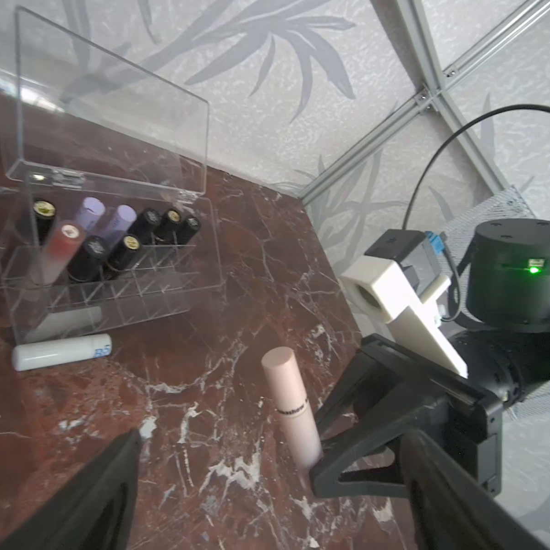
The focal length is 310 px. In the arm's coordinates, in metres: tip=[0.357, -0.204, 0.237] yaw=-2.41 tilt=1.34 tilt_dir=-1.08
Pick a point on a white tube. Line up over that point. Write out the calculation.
White tube: at (61, 350)
Spot straight below the gripper: (38, 528)
Gap right in the image ≈ -0.038 m, ignoring height (the point only appears right of the landing spot because of the viewpoint)
Gap up in the image ≈ 0.105 m
Image right, in the arm's axes = (cos(yaw), sin(yaw)) = (cos(-2.41), sin(-2.41)) = (-0.744, -0.668)
Image up, in the arm's axes = (-sin(yaw), cos(yaw)) = (0.668, -0.744)
Move = gap right × image right + gap up × image up = -0.038 × (-0.744, -0.668) + 0.105 × (0.668, -0.744) = (0.098, -0.053) m
Target = tip + move = (0.357, -0.204) + (0.098, -0.053) = (0.455, -0.257) m
Distance to move = √(0.098² + (-0.053)²) = 0.111 m
Lined up before moving (within 0.02 m)? 0.111 ≥ 0.02, so no
